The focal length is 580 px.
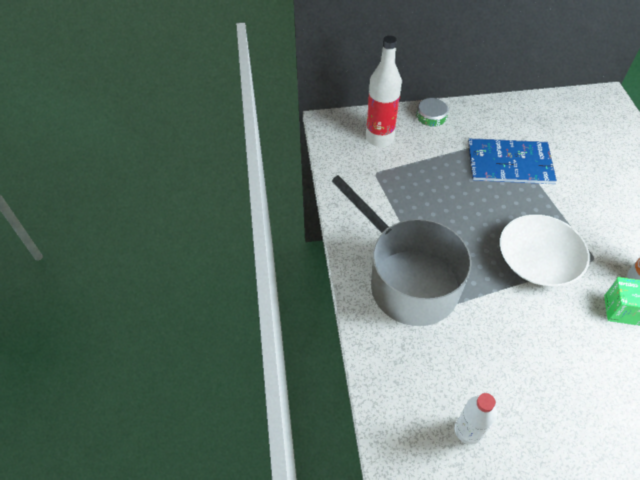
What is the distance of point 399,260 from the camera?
4.320ft

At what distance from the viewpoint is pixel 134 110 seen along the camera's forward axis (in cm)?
255.3

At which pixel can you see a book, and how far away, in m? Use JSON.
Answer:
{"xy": [511, 161], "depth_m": 1.487}

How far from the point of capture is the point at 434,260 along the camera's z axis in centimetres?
131.6

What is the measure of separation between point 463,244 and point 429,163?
357mm

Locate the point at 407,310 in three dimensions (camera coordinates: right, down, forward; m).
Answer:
(0.177, 0.143, 1.175)

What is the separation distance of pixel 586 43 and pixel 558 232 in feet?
1.921

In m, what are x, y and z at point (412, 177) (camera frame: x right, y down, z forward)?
(0.234, -0.158, 1.472)

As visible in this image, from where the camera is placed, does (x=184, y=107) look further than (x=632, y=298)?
Yes

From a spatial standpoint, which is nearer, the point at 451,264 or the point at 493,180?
the point at 451,264

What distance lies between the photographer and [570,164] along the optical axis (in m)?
1.495

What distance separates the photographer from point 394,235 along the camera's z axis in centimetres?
126.7

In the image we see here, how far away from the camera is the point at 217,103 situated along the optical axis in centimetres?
257.6

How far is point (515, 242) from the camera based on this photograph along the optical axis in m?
1.335

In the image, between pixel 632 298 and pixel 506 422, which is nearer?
pixel 506 422

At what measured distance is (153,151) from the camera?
7.883ft

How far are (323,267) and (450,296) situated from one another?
0.946 metres

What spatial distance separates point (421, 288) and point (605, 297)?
395mm
